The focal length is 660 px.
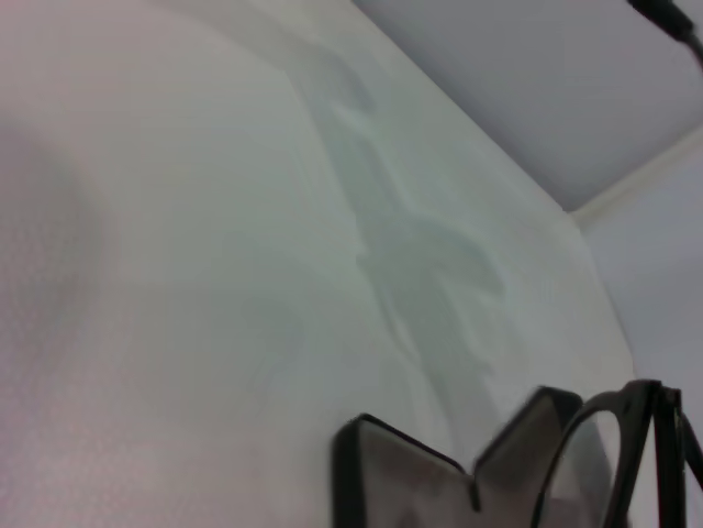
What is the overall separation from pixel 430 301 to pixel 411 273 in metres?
0.019

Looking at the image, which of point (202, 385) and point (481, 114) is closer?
point (202, 385)

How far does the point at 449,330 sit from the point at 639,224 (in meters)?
0.391

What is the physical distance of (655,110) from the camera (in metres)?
0.647

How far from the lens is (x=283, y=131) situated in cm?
35.0

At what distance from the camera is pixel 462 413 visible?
33.4cm

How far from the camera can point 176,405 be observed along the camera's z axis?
0.676ft

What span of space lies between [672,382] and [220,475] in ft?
1.723

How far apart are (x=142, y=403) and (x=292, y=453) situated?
2.32 inches

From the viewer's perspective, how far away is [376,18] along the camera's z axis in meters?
0.581

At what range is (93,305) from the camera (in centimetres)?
20.3

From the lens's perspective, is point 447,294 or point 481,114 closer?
point 447,294

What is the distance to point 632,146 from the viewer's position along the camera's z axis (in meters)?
0.676

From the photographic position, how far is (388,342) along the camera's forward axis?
316 millimetres

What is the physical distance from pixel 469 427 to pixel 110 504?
0.199 metres

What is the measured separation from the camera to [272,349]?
0.828ft

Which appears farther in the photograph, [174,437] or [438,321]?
[438,321]

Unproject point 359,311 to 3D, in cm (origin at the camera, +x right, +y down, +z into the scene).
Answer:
(0.0, 2.1, 31.1)

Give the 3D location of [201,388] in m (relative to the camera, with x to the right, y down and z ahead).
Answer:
(-0.051, 0.040, 0.217)

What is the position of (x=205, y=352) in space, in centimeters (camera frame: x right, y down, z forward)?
(-5.2, 2.9, 22.6)

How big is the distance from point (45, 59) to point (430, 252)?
0.775 feet

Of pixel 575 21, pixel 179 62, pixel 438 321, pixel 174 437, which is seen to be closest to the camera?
pixel 174 437

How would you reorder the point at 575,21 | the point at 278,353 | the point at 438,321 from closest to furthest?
1. the point at 278,353
2. the point at 438,321
3. the point at 575,21
